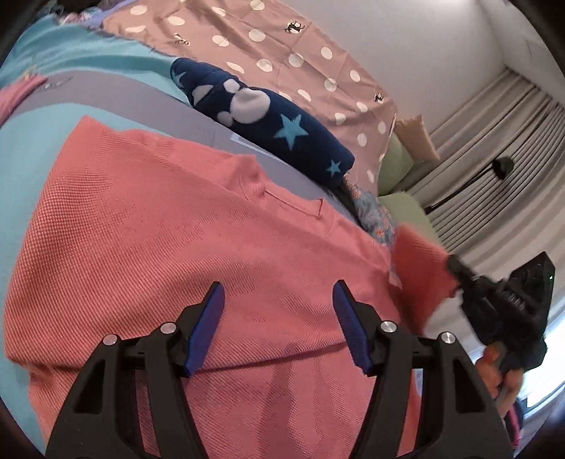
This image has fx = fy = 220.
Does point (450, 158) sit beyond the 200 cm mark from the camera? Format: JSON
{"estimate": false}
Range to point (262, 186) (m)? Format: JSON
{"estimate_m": 0.213}
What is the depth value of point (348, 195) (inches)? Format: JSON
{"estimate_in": 15.3}
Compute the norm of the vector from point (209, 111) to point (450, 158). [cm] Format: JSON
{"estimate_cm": 152.8}
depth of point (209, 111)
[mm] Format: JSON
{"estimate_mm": 281}
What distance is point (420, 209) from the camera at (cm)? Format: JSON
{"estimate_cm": 110.6}
